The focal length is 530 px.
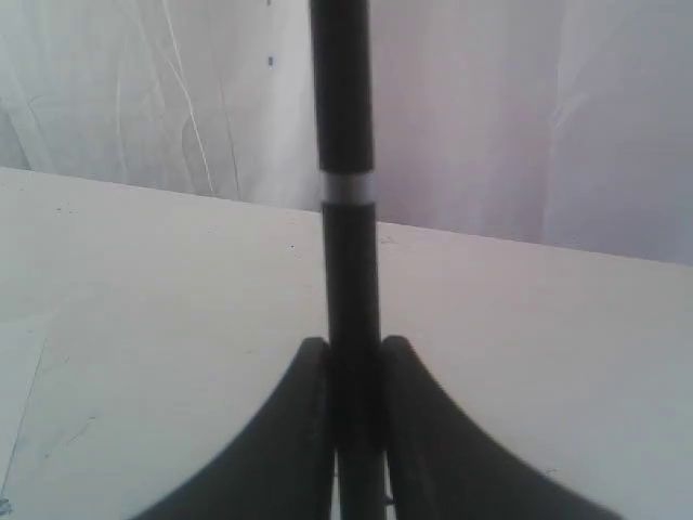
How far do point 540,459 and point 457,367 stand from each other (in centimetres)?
8.4

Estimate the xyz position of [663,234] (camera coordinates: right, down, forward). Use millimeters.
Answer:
(324, -2, 551)

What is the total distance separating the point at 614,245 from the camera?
0.58m

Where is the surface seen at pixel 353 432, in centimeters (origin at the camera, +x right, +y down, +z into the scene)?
(0.2, 3.8, 10.5)

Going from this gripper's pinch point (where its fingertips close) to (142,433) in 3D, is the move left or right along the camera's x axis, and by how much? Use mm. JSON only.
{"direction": "left", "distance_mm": 135}

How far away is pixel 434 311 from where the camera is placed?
442mm

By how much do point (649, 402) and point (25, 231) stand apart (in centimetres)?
62.7

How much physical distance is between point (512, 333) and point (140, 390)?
11.04 inches

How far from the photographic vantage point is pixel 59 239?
58.7cm

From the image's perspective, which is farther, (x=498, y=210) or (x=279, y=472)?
(x=498, y=210)

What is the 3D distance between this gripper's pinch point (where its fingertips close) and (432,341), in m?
0.30

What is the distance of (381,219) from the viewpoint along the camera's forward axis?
26.80 inches

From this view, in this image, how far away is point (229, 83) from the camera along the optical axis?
26.63 inches

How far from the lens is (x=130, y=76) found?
2.413ft

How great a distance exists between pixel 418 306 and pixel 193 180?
1.522 ft

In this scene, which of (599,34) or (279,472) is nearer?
(279,472)

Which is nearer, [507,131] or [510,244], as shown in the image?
[510,244]

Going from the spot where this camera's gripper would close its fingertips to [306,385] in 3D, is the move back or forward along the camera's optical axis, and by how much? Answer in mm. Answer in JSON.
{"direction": "back", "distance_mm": 25}

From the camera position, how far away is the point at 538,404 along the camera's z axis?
0.35 metres

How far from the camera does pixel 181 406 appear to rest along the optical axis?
37.2 cm

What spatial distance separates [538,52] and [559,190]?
146 mm

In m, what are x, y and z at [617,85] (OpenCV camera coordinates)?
(0.252, -0.140, 0.498)

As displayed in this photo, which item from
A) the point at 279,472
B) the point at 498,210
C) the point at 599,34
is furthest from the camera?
the point at 498,210

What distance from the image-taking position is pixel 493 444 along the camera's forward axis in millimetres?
76

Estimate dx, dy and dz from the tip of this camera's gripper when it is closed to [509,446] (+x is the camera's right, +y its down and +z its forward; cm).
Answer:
(9.8, 9.4, 20.8)

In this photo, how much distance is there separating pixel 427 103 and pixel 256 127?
0.764ft

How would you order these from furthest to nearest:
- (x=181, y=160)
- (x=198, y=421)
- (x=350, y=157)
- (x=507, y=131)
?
1. (x=181, y=160)
2. (x=507, y=131)
3. (x=198, y=421)
4. (x=350, y=157)
